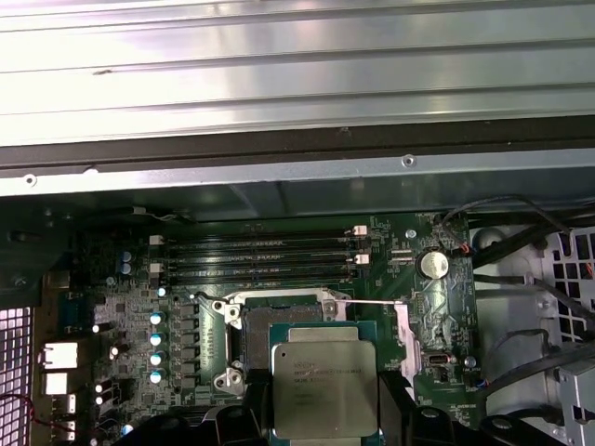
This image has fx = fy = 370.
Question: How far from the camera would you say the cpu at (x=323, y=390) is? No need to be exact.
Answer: 14 centimetres.

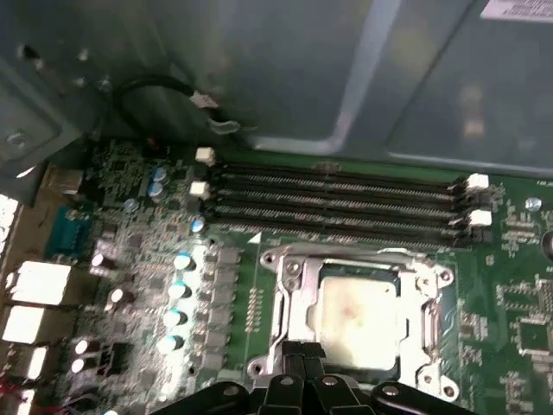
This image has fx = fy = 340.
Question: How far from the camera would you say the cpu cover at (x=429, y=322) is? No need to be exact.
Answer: 17 centimetres.

